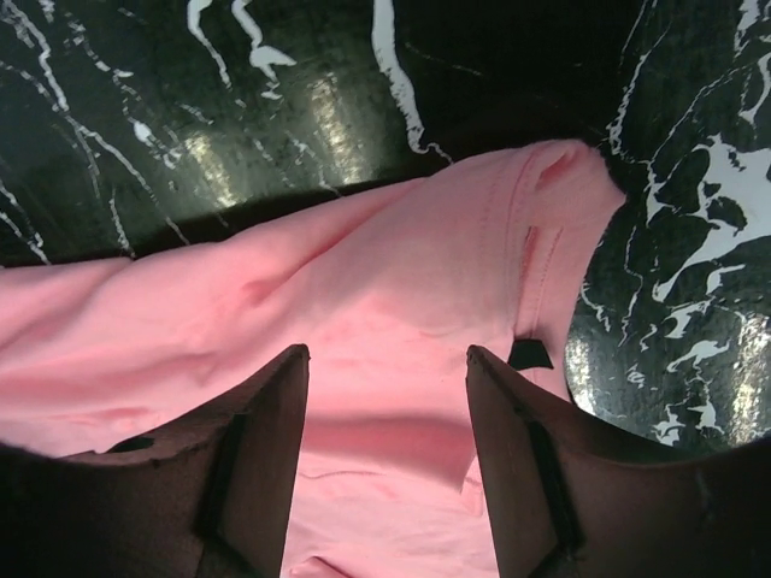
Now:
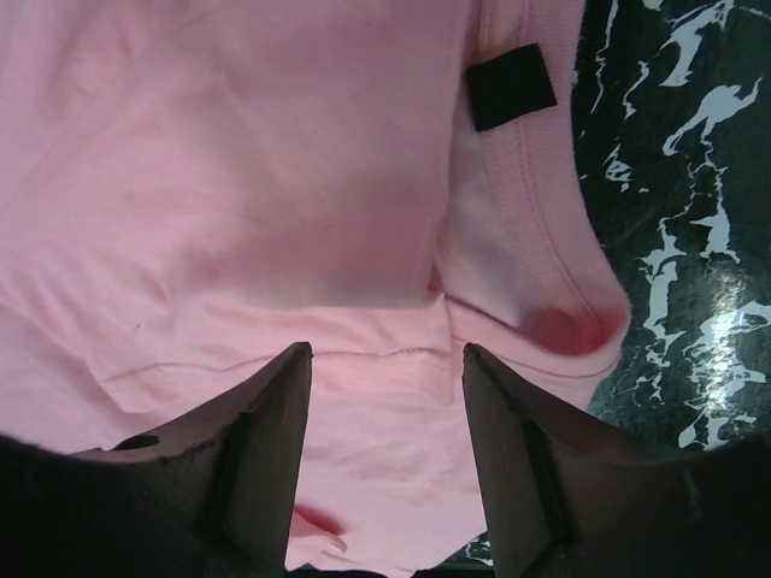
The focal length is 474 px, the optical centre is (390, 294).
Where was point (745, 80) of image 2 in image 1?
[720, 339]
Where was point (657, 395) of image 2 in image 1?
hidden
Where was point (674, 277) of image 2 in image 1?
[676, 438]
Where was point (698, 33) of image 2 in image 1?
[688, 314]
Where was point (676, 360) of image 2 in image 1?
hidden
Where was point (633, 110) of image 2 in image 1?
[646, 347]
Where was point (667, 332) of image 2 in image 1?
hidden
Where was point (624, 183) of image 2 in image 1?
[640, 384]
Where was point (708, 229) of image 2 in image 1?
[701, 413]
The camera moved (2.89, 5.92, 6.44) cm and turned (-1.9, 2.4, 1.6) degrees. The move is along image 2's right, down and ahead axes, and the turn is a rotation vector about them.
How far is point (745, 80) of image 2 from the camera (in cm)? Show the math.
Same point in image 1: (720, 339)
Lens distortion: small
Corrected for the turn = (720, 339) rotated by (1.9, -2.4, -1.6) degrees = (692, 313)
Parallax in y = 313 − 80 = 233 px
Pixels from centre = 313 − 294 = 19 px
Depth = (focal length × move down − pixels from centre × move ahead) ÷ parallax = (474 × 5.92 − 19 × 6.44) ÷ 233 = (2806.08 − 122.36) ÷ 233 = 2683.72 ÷ 233 = 11.5 cm
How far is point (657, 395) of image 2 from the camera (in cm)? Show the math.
Same point in image 1: hidden, so can't triangulate
Estimated depth ≈ 18.7 cm
